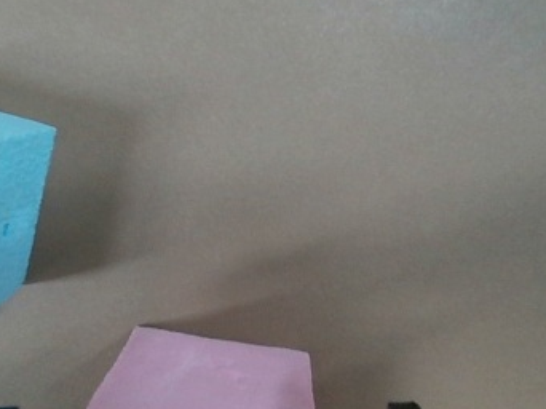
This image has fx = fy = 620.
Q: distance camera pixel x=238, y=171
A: About 209 millimetres from the camera.
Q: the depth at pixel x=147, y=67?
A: Depth: 202 millimetres.
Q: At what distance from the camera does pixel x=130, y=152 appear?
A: The depth is 208 millimetres.
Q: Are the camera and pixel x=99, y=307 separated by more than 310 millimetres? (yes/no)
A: no
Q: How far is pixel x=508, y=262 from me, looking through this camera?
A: It's roughly 215 millimetres from the lens.
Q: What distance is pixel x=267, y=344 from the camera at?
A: That's 220 millimetres.
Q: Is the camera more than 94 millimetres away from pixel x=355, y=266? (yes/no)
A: yes
